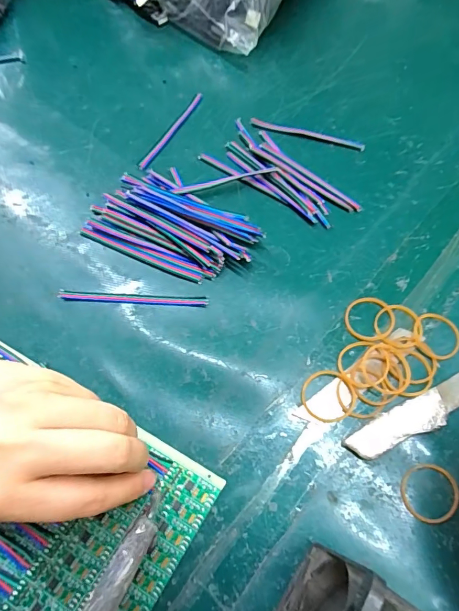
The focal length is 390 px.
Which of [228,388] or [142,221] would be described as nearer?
[228,388]

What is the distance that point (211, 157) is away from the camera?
0.336 meters

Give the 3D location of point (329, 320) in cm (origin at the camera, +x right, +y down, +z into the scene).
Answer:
(7.0, 1.3, 25.7)

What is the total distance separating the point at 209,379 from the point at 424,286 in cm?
16.5

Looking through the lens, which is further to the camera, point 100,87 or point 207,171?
point 100,87

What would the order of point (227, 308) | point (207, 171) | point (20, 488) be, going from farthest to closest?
point (207, 171)
point (227, 308)
point (20, 488)

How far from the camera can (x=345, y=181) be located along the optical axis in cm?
31.7

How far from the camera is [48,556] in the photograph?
0.203m

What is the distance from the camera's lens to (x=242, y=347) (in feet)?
0.830

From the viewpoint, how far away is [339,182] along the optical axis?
1.035 feet

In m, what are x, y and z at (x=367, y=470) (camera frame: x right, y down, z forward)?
(0.082, 0.098, 0.210)

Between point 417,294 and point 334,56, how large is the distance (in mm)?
267

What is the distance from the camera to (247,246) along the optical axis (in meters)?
0.284

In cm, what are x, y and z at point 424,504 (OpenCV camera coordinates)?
(11.2, 11.5, 19.9)

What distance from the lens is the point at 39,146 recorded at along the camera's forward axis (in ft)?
1.139

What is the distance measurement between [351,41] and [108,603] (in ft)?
1.606

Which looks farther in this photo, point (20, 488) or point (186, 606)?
point (186, 606)

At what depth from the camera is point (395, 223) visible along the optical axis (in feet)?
0.960

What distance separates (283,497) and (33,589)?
134mm

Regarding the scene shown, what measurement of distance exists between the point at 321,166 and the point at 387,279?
0.382 ft

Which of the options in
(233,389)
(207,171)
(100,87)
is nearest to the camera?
(233,389)

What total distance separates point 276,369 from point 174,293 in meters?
0.089

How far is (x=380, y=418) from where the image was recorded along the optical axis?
0.219 meters
